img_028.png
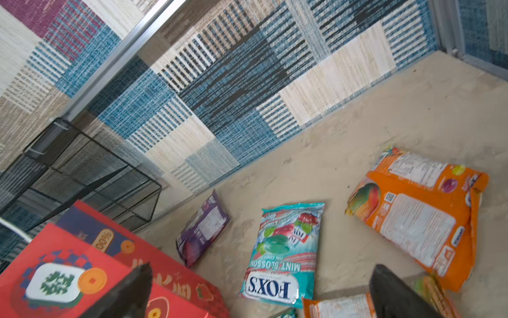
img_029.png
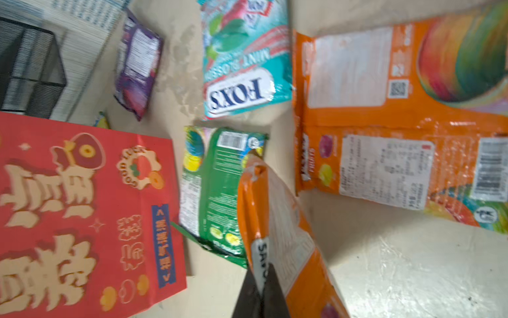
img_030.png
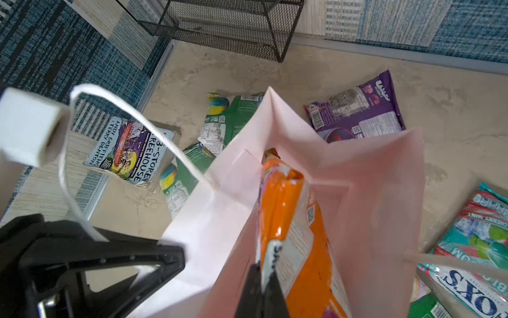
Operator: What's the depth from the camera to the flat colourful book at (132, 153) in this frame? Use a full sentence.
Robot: The camera is separated from the flat colourful book at (132, 153) by 505 mm.
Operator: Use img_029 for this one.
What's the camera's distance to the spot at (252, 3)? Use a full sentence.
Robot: The spot at (252, 3) lies at roughly 219 mm from the camera.
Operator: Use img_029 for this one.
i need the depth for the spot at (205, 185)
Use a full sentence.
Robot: The estimated depth of the spot at (205, 185) from the camera is 274 mm.
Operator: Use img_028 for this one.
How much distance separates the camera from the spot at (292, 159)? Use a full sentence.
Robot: The camera is separated from the spot at (292, 159) by 525 mm.
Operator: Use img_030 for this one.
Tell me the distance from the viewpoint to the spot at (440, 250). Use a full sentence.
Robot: The spot at (440, 250) has a depth from the camera of 305 mm.
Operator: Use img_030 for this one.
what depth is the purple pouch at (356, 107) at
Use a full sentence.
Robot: The image puts the purple pouch at (356, 107) at a depth of 385 mm.
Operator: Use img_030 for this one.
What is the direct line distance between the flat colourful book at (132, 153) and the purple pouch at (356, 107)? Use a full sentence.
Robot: The straight-line distance between the flat colourful book at (132, 153) and the purple pouch at (356, 107) is 470 mm.
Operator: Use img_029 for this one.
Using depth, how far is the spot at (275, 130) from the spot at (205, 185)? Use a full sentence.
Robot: The distance from the spot at (275, 130) to the spot at (205, 185) is 107 mm.
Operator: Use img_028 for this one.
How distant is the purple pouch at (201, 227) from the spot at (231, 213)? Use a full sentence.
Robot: From the spot at (231, 213) to the purple pouch at (201, 227) it is 73 mm.
